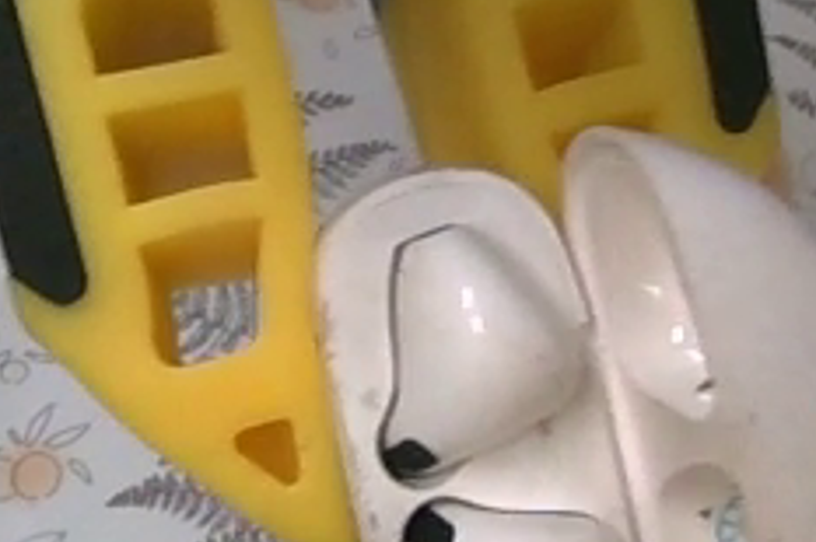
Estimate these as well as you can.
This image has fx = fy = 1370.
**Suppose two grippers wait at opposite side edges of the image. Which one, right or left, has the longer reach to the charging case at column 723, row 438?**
left

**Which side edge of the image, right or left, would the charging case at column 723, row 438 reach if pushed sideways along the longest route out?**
left

